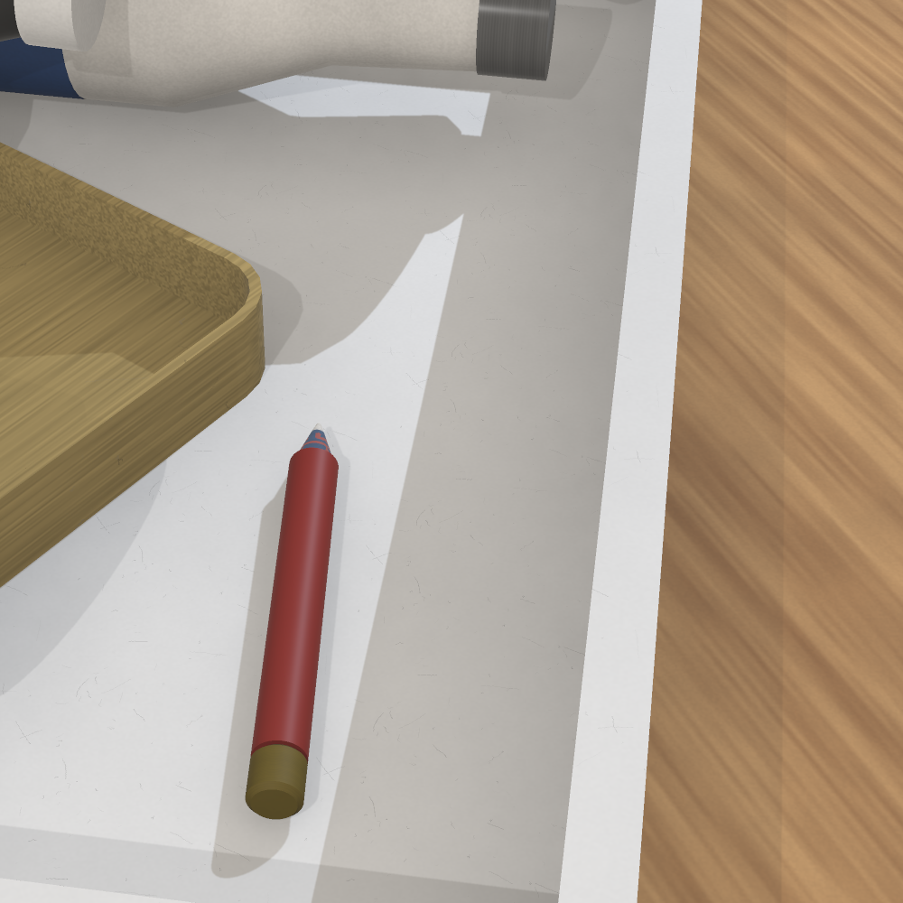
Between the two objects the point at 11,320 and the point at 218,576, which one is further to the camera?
the point at 11,320

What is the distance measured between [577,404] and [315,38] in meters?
0.123

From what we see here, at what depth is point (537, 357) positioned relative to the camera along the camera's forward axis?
0.439 metres

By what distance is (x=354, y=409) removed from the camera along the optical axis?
42.4cm

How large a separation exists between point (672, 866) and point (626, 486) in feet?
0.254

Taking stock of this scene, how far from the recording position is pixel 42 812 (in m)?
0.341

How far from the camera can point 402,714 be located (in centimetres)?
36.0

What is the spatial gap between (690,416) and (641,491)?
0.133 metres

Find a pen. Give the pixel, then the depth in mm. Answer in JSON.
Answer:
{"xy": [293, 634], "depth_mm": 361}

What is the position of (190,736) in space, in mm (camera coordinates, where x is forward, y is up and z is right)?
(355, -51, -47)

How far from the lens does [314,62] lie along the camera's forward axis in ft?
1.616

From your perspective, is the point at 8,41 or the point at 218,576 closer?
the point at 218,576

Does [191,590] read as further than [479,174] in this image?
No

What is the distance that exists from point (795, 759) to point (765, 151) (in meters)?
0.202

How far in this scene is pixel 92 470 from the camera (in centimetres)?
39.1

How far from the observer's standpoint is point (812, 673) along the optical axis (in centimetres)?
37.5

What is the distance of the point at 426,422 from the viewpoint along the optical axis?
1.383ft

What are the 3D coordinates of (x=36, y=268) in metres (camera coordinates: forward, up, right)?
(0.454, 0.042, -0.095)
